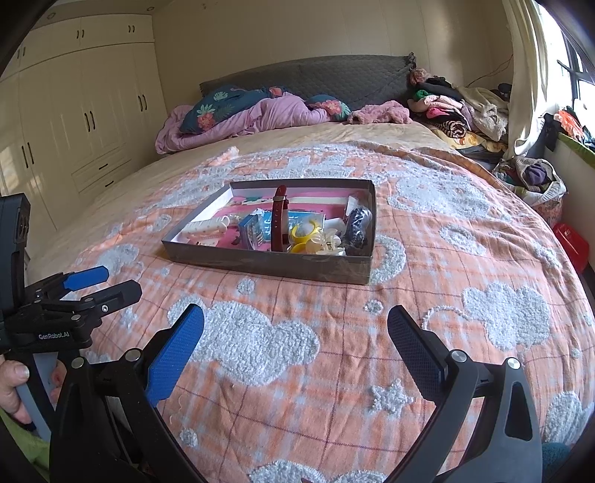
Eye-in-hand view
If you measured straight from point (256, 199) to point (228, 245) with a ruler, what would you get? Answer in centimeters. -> 16.1 cm
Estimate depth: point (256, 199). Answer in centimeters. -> 46.9 cm
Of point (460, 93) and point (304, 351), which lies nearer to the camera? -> Point (304, 351)
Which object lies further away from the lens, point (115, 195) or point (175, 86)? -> Point (175, 86)
